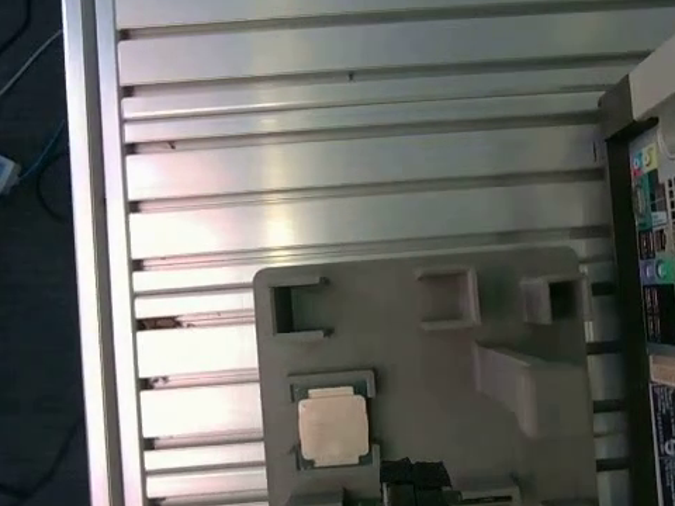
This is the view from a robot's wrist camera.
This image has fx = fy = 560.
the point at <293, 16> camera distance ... 15.4 in
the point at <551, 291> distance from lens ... 13.4 in
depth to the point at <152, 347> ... 14.9 in
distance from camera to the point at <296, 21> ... 15.4 in
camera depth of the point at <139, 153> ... 15.5 in
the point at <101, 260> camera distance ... 15.2 in
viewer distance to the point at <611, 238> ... 14.5 in
